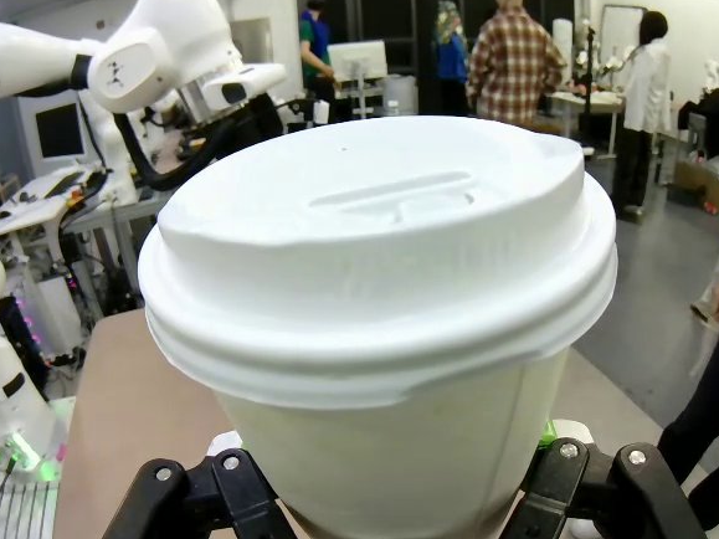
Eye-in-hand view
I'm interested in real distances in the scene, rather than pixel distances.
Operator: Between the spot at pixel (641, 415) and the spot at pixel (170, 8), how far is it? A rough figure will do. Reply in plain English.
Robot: About 2.0 m, straight-line.
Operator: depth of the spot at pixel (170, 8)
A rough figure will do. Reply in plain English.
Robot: 0.4 m.
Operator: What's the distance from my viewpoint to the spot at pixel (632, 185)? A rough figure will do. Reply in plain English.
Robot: I'd estimate 3.2 m.
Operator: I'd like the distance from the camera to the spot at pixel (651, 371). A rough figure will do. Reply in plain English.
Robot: Estimated at 1.8 m.
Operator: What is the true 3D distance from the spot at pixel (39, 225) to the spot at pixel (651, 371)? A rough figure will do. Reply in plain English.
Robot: ~3.0 m
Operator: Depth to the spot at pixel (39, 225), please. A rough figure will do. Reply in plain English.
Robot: Estimated at 1.9 m.
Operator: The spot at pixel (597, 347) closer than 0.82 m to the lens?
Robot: No
